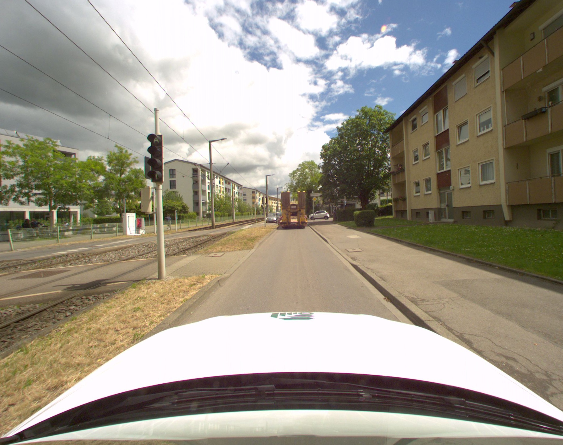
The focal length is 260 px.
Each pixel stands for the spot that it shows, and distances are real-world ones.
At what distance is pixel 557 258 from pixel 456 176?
12.8 meters

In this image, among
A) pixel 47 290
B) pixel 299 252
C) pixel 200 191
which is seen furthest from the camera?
pixel 200 191

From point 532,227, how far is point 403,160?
60.1 ft

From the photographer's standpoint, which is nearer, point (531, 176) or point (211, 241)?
point (531, 176)

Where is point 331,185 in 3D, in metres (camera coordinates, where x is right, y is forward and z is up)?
(6.04, 31.12, 4.41)

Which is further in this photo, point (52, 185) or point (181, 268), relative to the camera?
point (52, 185)

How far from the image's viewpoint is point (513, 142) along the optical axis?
11834mm

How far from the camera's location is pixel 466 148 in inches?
609

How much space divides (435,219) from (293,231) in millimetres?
10857

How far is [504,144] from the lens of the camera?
486 inches

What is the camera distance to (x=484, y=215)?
14417 millimetres

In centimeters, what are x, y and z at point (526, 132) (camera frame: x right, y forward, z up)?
(1080, 1114, 391)

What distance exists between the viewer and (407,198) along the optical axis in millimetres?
23823

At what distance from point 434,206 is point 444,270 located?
16131 mm

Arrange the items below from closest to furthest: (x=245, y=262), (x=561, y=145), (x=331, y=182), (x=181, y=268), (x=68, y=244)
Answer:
(x=181, y=268), (x=245, y=262), (x=561, y=145), (x=68, y=244), (x=331, y=182)

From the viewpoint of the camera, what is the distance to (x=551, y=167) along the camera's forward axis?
1141 cm

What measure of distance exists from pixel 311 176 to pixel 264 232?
122 ft

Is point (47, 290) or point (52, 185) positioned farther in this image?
point (52, 185)

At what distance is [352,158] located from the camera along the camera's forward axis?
107ft

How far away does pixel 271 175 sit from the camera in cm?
5686

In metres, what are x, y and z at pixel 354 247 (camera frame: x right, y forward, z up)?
(2.94, 10.52, -0.97)

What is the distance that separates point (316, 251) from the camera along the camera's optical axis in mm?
9989

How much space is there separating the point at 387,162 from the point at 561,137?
19136 millimetres
